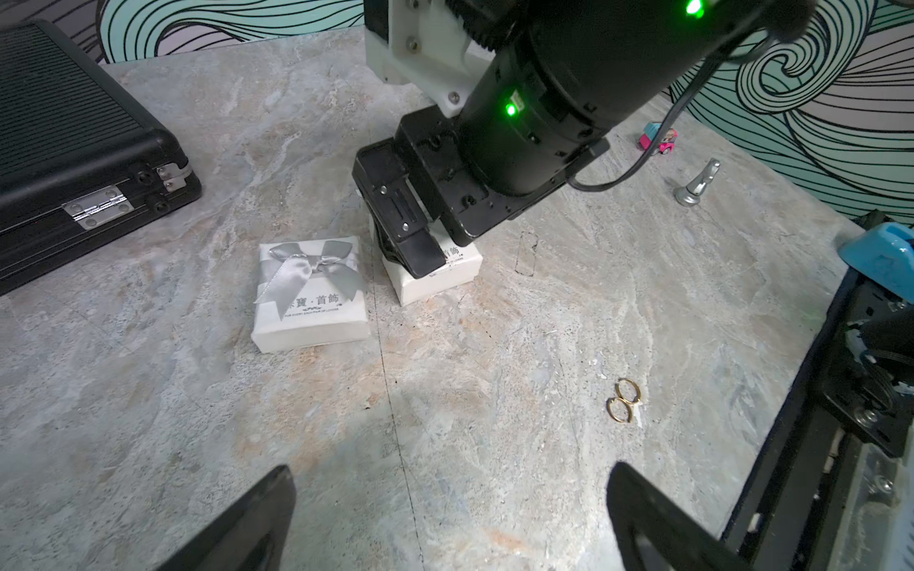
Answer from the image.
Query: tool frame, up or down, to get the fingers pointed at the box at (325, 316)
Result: down
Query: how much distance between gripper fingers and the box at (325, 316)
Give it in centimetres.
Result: approx. 15.4 centimetres
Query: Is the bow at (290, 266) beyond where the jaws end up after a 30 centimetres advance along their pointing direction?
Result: no
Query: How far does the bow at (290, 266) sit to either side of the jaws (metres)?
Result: 0.114 metres to the left
